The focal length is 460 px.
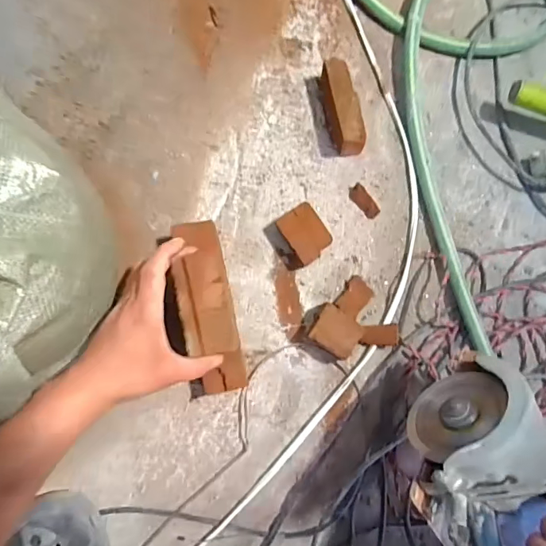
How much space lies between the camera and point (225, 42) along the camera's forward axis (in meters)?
0.596

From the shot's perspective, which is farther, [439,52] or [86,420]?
[439,52]

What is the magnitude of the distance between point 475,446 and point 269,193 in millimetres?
372

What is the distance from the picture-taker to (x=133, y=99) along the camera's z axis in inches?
22.97

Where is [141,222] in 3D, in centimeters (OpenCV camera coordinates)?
(-15.0, -5.7, 55.6)

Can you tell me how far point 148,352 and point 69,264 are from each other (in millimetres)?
100

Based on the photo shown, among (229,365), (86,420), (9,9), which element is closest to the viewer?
(86,420)

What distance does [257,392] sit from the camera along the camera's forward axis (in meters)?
0.540

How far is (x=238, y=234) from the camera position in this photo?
1.858ft

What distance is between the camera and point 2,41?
621 mm

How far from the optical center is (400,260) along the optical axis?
0.561m

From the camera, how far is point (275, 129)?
585 mm

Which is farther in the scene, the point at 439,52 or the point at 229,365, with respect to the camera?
the point at 439,52

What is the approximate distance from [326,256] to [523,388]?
11.07 inches

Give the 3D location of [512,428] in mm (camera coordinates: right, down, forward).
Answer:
(187, 122, 331)

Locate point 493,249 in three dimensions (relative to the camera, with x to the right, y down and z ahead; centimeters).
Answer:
(29.1, -3.1, 57.2)

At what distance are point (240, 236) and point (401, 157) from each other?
22.9cm

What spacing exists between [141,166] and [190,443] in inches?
13.00

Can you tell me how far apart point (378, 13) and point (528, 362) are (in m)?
0.489

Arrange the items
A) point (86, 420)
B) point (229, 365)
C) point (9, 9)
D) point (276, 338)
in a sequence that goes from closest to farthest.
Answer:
point (86, 420), point (229, 365), point (276, 338), point (9, 9)

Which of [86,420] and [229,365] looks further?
[229,365]

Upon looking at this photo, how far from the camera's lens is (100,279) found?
19.95 inches

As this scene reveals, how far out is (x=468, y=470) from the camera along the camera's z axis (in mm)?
333
